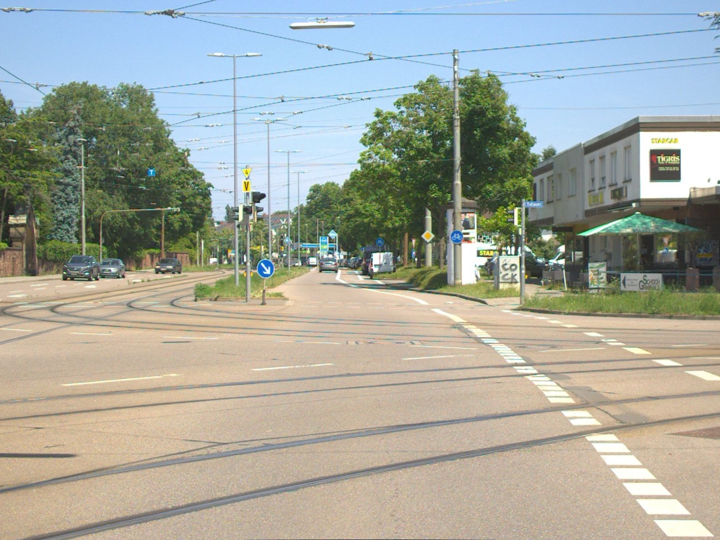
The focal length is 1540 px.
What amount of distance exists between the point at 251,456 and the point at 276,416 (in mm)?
2545

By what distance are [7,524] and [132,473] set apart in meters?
2.19

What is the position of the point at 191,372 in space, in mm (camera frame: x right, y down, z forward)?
(-2156, 1306, 19711)

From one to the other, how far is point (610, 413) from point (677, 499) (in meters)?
5.22

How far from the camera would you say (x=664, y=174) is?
61.8m

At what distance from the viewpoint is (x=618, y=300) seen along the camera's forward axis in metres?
44.6

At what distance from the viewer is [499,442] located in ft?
41.5

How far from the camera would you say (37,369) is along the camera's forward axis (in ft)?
67.9

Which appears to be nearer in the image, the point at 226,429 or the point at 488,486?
the point at 488,486

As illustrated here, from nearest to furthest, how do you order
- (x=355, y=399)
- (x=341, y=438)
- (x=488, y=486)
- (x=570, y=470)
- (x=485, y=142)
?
(x=488, y=486) < (x=570, y=470) < (x=341, y=438) < (x=355, y=399) < (x=485, y=142)

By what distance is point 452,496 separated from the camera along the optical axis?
32.5 ft

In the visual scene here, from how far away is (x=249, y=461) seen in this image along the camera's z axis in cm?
1158

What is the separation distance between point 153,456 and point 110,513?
2636mm

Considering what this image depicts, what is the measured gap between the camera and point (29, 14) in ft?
79.4

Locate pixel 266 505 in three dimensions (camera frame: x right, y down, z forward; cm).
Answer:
(-58, 145, 956)

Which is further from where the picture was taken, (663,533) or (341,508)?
(341,508)

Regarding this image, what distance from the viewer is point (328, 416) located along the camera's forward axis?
14.6 meters

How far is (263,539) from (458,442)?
4441 millimetres

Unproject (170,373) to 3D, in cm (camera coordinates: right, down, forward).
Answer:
(-242, 131, 1970)

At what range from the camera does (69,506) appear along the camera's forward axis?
9.51 meters

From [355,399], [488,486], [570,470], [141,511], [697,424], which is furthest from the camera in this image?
[355,399]

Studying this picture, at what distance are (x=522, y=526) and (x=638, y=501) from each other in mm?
1119

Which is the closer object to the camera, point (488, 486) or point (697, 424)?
point (488, 486)
